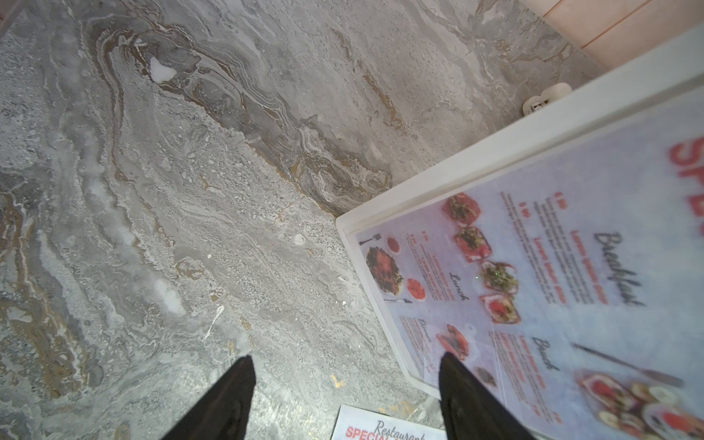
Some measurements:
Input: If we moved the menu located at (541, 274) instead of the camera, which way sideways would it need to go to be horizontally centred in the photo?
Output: left
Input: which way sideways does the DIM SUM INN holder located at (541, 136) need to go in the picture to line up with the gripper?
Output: left
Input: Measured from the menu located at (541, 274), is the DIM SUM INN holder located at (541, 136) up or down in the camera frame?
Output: up
